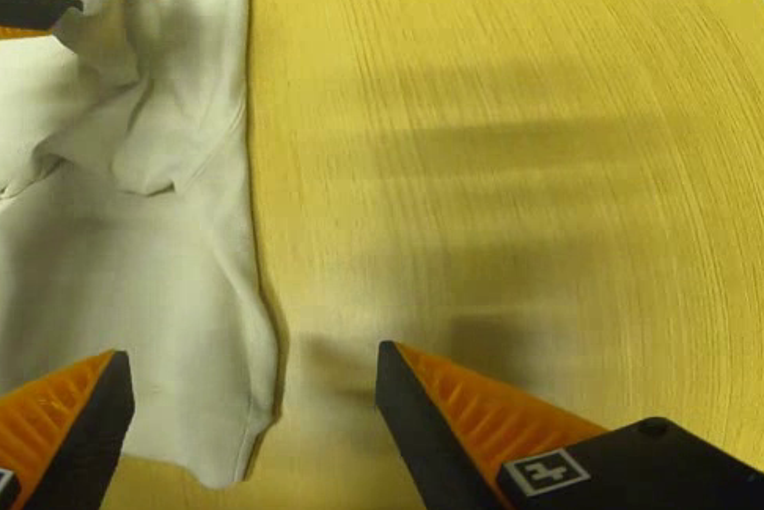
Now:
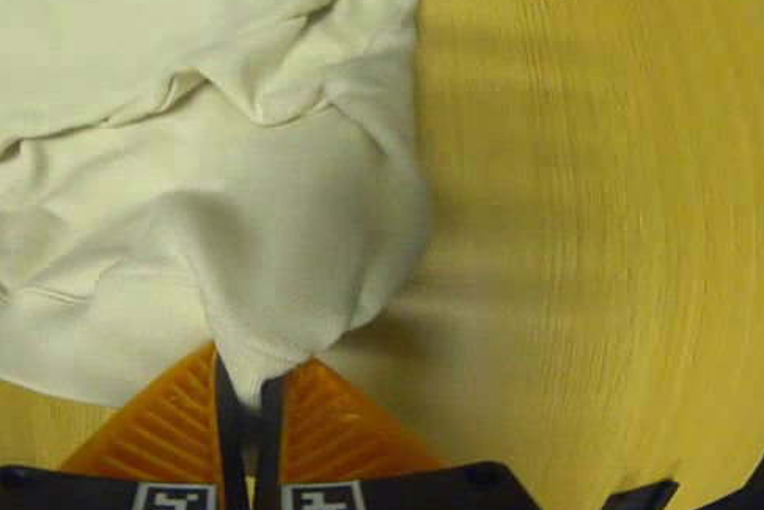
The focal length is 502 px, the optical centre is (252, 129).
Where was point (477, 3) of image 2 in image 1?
[305, 23]
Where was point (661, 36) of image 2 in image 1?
[518, 1]
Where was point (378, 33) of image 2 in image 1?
[204, 79]
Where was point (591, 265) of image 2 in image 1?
[467, 261]
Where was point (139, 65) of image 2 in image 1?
[26, 142]
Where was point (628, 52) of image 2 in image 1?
[477, 27]
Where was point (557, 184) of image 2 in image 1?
[407, 182]
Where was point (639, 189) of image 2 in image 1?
[513, 168]
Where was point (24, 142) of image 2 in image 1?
out of view
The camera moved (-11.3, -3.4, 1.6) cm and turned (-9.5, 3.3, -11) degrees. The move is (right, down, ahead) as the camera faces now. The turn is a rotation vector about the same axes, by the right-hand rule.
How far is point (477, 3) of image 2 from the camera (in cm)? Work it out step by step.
Match in image 1: (305, 23)
Lens distortion: too large to triangulate
Estimated depth ≈ 30.6 cm
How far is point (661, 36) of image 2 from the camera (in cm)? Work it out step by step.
Match in image 1: (518, 1)
Lens distortion: too large to triangulate
Estimated depth ≈ 26.7 cm
